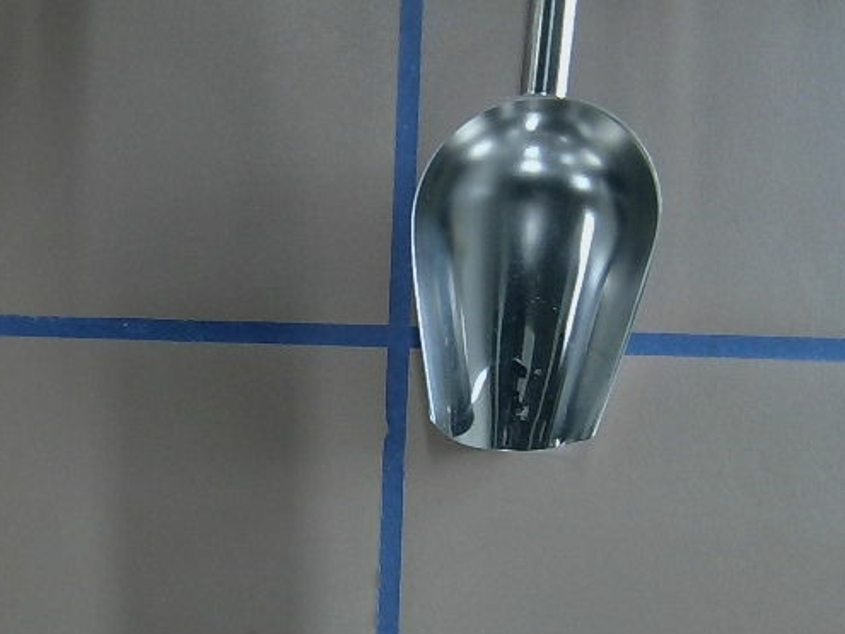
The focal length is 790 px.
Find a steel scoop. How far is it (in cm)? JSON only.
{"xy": [533, 275], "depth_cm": 31.7}
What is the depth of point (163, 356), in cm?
36.5
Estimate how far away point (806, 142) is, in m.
0.34
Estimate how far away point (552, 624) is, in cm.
35.3
